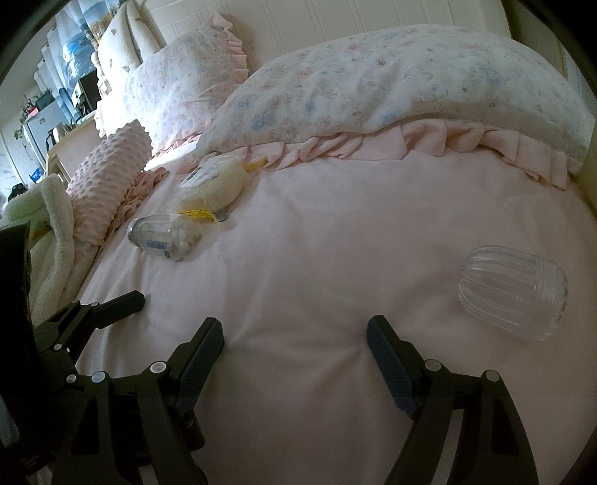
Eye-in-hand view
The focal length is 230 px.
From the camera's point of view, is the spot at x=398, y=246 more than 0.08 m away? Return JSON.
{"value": true}
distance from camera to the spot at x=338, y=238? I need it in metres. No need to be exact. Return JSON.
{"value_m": 0.14}
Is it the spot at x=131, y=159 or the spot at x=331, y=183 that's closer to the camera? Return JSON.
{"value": "spot at x=331, y=183"}
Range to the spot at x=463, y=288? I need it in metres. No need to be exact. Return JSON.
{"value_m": 0.10}
